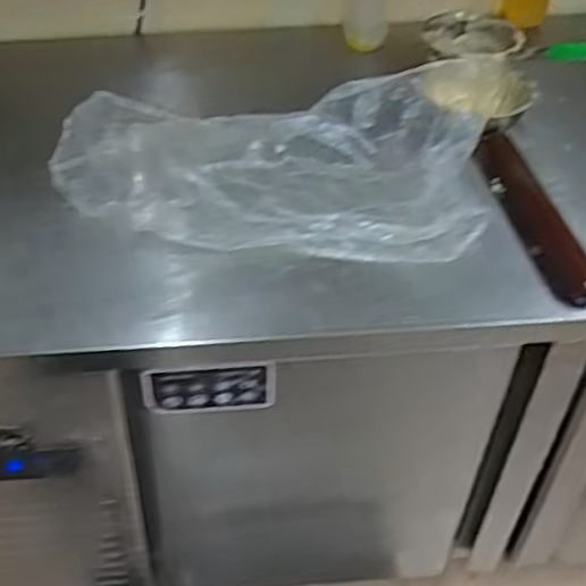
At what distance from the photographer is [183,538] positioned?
45.61 inches

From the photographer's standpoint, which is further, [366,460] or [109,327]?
[366,460]

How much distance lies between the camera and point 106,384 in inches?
35.12

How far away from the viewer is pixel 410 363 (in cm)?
92.5

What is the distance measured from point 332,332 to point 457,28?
0.701 meters

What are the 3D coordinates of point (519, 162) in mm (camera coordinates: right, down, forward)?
(313, -182, 1063)

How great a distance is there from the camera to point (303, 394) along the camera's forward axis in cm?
94.8

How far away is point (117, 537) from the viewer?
1.140 m

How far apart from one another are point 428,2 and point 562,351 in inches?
30.13

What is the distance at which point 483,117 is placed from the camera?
3.504 feet

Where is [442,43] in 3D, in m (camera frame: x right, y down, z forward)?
(0.261, -0.437, 1.315)

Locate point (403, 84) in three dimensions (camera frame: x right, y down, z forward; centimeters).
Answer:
(15.6, -29.5, 106.1)

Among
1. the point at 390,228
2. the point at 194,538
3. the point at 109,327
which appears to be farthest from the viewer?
the point at 194,538

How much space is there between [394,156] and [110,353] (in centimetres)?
48.7

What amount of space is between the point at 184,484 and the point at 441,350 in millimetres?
412

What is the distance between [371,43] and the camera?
1.343 metres

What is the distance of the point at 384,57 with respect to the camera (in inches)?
52.89

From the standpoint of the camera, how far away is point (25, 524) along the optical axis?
108.9cm

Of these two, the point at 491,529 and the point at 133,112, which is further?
the point at 491,529

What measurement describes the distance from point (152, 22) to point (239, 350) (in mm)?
826

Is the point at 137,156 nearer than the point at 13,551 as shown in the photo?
Yes

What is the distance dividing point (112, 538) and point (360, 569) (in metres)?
0.398

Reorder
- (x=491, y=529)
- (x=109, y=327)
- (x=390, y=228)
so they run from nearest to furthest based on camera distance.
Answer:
(x=109, y=327) < (x=390, y=228) < (x=491, y=529)
